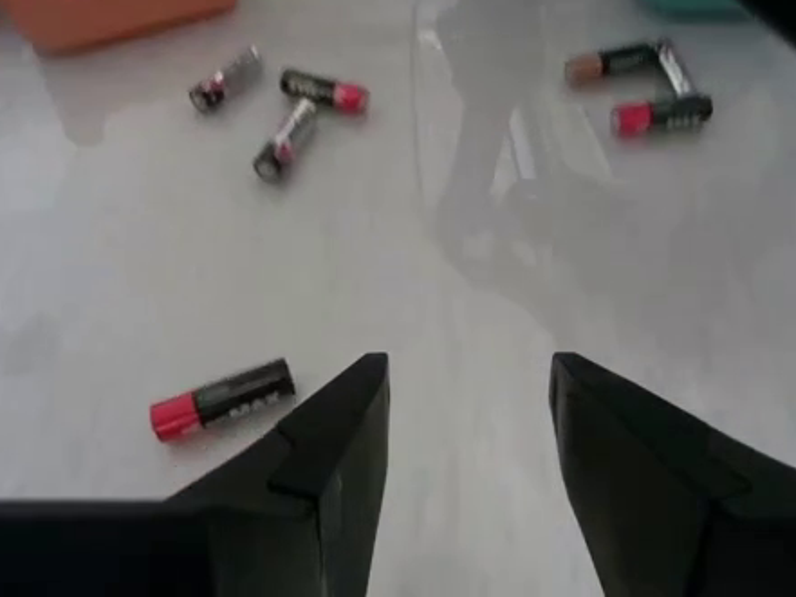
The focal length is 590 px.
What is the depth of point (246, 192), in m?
0.282
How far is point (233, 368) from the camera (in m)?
0.223
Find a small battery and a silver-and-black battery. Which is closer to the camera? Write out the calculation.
Small battery: at (249, 390), depth ≈ 20.5 cm
Silver-and-black battery: at (277, 156), depth ≈ 28.1 cm
Depths: 20.5 < 28.1
Answer: small battery
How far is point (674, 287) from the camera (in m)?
0.240
